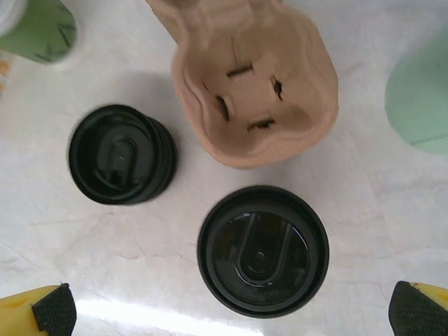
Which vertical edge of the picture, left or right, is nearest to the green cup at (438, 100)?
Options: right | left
right
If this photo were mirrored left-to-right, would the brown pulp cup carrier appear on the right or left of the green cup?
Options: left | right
right
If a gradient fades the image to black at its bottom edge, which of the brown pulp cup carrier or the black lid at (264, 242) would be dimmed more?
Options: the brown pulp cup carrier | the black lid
the black lid
